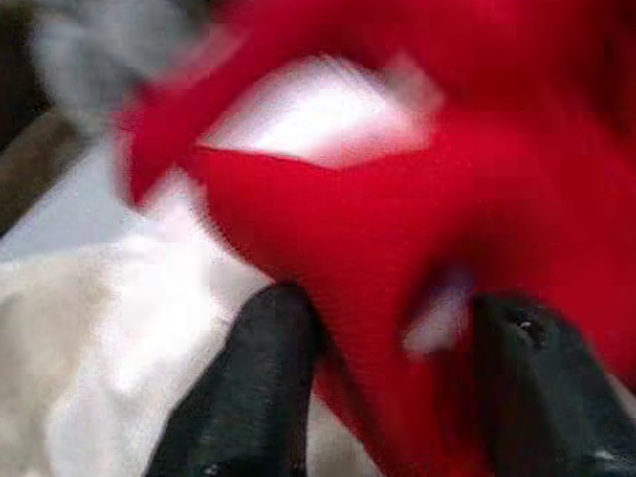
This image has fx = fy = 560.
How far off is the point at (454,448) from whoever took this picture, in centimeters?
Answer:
roughly 8.7 cm
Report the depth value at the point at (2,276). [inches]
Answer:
roughly 12.0 in
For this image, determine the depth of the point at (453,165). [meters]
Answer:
roughly 0.097 m
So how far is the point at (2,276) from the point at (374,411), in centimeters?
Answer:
roughly 28.0 cm
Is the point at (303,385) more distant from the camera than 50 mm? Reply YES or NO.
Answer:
YES
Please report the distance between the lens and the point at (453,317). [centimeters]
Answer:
roughly 9.3 cm
